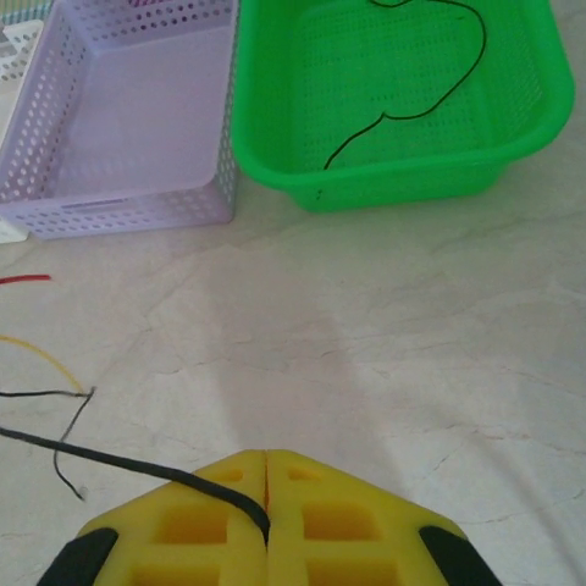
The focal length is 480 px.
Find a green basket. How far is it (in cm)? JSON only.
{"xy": [325, 66], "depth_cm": 55.1}
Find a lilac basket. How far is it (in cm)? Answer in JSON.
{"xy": [115, 145], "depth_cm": 58.7}
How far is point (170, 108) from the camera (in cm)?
59.0
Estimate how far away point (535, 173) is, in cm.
43.5
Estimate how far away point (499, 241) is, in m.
0.42
